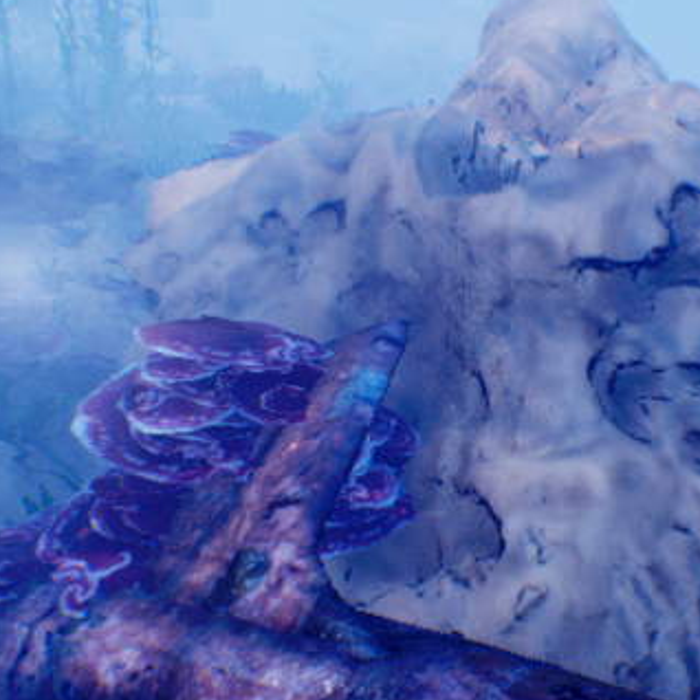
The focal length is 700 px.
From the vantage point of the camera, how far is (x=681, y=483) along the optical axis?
4523 millimetres

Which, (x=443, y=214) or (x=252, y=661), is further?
(x=443, y=214)

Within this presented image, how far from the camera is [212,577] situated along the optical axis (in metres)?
3.97

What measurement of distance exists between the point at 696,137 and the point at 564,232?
1.53 m

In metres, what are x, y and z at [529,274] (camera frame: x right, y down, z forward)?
(1.46, -0.61, 5.50)

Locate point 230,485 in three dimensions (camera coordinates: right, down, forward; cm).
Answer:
(-74, 90, 479)

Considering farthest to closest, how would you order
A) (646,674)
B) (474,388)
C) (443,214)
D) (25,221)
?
(25,221), (443,214), (474,388), (646,674)

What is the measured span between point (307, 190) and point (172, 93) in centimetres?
1906

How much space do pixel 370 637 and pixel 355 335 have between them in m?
2.67

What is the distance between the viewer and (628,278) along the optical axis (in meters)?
5.55

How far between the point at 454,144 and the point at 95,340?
19.0 feet

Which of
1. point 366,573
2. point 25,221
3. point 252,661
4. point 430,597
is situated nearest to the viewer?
point 252,661

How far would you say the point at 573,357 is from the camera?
5.15 metres

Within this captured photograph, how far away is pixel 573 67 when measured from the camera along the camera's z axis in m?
9.46

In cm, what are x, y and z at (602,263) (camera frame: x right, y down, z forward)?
(206, -71, 549)

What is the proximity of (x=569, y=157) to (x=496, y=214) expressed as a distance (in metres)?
0.84

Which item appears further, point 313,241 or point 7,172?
point 7,172

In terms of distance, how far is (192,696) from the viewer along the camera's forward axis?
3286 millimetres

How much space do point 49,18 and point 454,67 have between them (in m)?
16.5

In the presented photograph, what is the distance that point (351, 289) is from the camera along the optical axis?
22.4 ft

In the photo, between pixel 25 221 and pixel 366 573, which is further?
pixel 25 221

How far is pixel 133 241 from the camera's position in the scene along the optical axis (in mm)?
10739

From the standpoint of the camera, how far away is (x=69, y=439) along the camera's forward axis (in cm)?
897
